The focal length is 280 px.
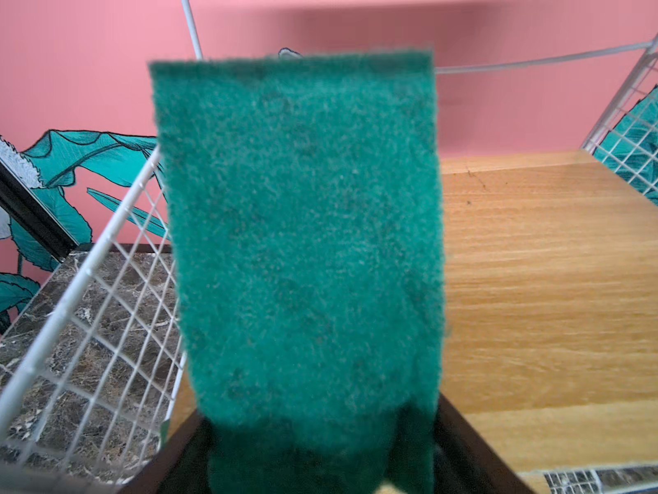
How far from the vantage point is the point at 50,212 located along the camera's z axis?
48.0 centimetres

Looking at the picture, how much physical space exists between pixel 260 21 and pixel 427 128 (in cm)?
33.0

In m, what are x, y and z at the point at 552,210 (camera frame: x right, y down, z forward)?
(0.148, -0.023, 0.189)

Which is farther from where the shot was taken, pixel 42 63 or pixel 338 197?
pixel 42 63

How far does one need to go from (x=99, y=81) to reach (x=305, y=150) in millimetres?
431

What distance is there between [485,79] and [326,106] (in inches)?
14.75

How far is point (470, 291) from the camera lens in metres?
0.151

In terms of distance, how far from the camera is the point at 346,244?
0.066 metres

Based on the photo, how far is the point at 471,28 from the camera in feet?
0.995

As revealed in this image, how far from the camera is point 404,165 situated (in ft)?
0.206

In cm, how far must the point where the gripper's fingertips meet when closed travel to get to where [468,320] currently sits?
8.6

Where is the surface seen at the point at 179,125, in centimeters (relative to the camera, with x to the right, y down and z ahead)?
(-3.3, -2.5, 5.9)

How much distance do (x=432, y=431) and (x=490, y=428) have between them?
0.181 ft

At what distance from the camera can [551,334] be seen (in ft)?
0.444

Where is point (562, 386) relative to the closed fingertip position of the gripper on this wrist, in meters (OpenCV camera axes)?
(0.102, 0.006, 0.026)

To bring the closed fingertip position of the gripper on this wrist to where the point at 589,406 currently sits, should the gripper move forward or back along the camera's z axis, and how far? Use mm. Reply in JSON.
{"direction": "forward", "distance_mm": 21}

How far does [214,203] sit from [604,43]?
46.2 cm

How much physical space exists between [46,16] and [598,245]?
543 mm

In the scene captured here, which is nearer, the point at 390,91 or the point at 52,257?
the point at 390,91

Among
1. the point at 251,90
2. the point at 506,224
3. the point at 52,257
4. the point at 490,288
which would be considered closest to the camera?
the point at 251,90

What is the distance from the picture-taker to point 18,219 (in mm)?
450

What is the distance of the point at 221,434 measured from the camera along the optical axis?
7.4 cm

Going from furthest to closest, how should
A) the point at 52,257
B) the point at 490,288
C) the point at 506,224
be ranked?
the point at 52,257, the point at 506,224, the point at 490,288

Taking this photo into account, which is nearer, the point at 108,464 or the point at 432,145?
the point at 432,145

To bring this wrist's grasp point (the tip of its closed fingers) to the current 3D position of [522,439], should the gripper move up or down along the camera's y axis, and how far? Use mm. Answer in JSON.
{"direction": "down", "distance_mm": 20}

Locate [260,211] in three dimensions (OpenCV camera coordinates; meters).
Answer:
(-0.016, -0.008, 0.064)

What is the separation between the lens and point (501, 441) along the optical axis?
110mm
